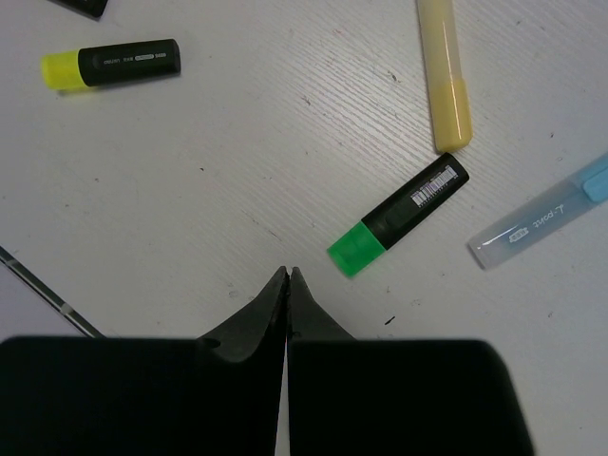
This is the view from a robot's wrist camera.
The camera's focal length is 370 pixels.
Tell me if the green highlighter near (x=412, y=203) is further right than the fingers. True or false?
true
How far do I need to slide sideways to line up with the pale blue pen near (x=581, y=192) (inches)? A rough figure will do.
right 7 in
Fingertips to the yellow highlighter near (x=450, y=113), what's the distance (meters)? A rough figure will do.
0.16 m
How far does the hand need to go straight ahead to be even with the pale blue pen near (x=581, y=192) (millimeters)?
83 mm
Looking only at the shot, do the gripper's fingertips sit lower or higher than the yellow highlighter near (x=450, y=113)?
lower
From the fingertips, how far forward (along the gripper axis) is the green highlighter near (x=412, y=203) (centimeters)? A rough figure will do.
9 cm
